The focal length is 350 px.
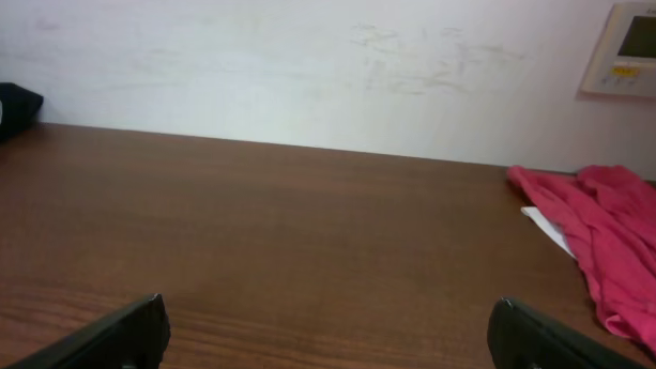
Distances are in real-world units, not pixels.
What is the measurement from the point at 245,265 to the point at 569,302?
326mm

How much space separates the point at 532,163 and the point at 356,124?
0.313 meters

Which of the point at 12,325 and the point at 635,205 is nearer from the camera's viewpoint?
the point at 12,325

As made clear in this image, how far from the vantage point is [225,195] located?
1.560 feet

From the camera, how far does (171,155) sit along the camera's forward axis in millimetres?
573

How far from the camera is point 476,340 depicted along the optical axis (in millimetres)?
294

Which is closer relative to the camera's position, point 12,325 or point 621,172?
point 12,325

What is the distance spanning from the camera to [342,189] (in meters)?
0.505

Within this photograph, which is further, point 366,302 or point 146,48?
point 146,48

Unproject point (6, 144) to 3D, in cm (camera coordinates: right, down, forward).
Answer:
(-53.5, -6.6, 57.5)

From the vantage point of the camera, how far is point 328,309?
315mm

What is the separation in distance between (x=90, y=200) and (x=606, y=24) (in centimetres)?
75.4

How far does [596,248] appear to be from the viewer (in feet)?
1.284

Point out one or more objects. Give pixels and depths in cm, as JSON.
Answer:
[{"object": "wall panel", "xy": [635, 49], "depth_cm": 50.0}]

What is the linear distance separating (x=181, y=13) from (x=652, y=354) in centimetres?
70.9

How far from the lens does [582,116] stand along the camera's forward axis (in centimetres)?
55.6

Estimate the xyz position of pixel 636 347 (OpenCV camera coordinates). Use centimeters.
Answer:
(26.7, 14.1, 29.8)

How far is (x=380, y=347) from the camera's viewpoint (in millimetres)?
284
